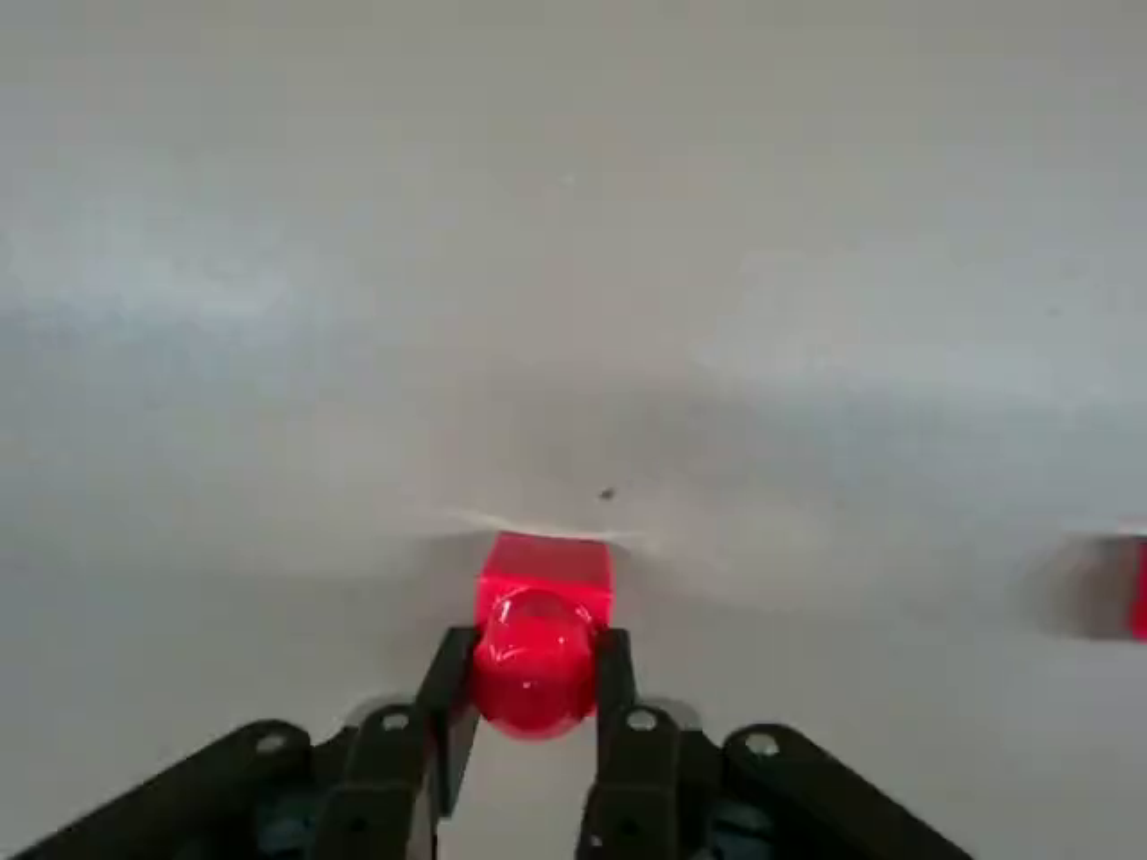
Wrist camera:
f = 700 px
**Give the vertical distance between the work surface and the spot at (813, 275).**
0.0 cm.

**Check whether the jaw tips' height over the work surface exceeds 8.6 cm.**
No.

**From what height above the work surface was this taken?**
19.2 cm.

